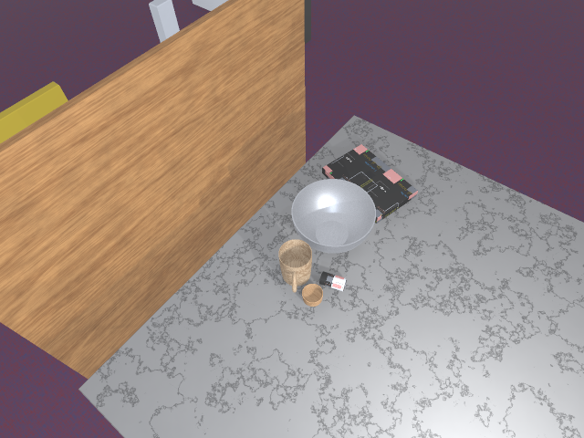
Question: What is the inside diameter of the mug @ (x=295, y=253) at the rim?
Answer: 7.6 centimetres.

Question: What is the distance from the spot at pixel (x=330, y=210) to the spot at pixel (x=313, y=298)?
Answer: 25.7 centimetres.

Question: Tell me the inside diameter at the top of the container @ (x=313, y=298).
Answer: 4.8 centimetres.

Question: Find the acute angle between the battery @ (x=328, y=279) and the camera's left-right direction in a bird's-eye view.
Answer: 21°.

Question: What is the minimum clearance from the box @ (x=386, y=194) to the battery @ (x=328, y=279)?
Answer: 19.7 centimetres.

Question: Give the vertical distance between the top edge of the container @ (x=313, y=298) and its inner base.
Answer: 2.1 centimetres.

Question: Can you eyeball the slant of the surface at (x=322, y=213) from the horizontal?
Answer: 44°.

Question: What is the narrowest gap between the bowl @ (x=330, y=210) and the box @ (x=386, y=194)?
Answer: 3.8 centimetres.

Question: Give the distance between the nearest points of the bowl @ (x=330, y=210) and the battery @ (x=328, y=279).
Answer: 4.6 centimetres.

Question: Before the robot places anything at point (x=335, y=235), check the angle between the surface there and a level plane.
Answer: 0°.

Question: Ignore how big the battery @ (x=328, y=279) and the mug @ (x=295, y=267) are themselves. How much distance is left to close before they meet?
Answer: 2.7 centimetres.

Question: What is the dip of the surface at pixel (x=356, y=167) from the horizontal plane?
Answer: 0°.

